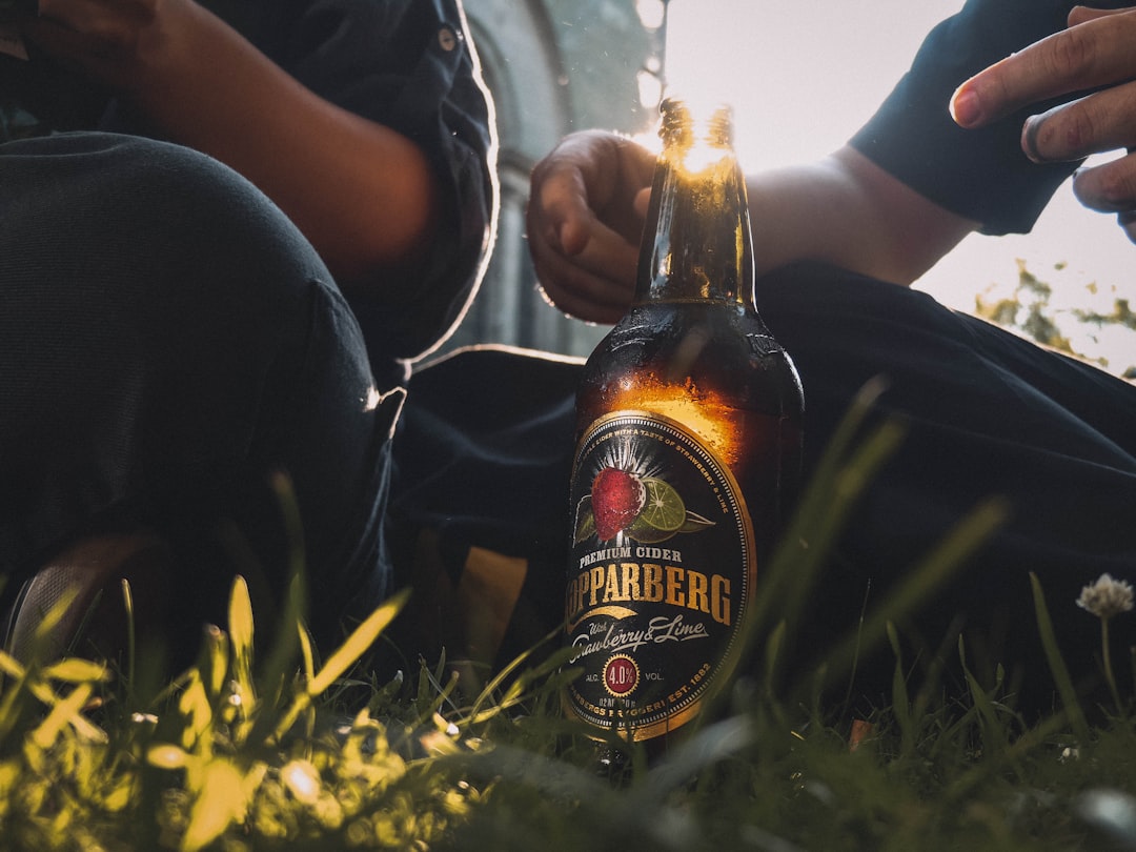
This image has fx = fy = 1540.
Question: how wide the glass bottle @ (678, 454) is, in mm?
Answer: 74

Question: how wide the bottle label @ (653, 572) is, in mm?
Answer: 61

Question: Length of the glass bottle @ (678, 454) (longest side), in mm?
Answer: 212

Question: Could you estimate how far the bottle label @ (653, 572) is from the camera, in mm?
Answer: 503

